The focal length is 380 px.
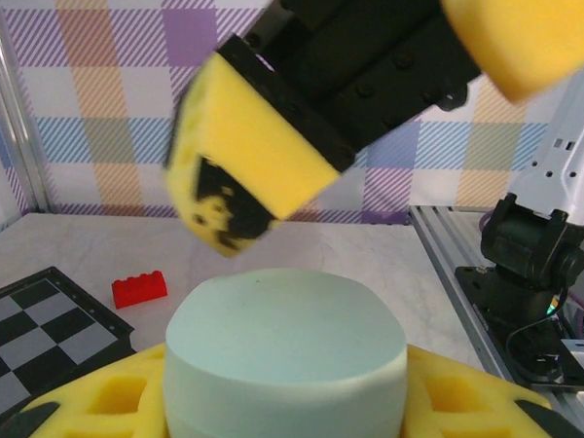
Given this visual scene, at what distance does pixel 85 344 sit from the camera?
36.3 cm

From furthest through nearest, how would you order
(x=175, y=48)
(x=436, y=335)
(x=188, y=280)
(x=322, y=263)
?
(x=175, y=48) → (x=322, y=263) → (x=188, y=280) → (x=436, y=335)

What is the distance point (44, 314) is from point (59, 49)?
0.480m

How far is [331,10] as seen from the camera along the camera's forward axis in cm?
11.7

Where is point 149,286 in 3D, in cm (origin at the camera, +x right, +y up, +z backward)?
(-18.2, -8.6, -48.2)

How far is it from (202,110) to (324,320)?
6.6cm

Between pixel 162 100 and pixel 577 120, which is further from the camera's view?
pixel 162 100

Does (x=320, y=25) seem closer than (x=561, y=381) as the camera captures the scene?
Yes

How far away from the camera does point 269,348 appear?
2.28 inches

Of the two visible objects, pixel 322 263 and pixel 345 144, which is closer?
pixel 345 144

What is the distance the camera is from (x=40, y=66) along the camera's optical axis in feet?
2.130

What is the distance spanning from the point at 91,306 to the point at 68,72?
1.519ft

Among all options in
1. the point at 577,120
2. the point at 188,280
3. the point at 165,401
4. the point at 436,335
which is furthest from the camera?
the point at 188,280

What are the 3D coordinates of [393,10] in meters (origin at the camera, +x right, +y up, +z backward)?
(0.031, 0.063, -0.115)

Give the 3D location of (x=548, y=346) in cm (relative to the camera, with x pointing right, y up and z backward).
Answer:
(27.3, -13.5, -41.1)

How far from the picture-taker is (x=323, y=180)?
12.4 cm

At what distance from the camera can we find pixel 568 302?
1.599 feet

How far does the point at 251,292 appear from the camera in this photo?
0.256 feet

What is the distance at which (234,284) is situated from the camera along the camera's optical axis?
3.23 inches

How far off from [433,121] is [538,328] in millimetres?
380

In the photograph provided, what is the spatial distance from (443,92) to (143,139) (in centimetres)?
67.6

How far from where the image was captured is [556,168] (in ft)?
1.193

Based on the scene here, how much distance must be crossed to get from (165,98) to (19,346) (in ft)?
1.515
